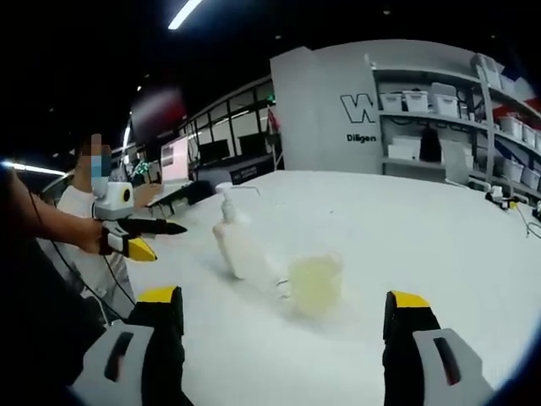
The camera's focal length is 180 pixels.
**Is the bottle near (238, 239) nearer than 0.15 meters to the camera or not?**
No.

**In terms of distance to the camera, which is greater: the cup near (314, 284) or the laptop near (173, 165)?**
The laptop.

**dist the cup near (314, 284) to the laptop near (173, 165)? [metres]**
0.956 meters.

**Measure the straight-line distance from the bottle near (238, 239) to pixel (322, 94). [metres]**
2.831 meters.

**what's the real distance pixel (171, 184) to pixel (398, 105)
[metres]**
2.387 meters.

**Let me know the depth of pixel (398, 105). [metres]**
1.502 meters.

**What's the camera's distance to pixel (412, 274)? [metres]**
0.270 meters.

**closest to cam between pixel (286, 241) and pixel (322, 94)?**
Pixel (286, 241).

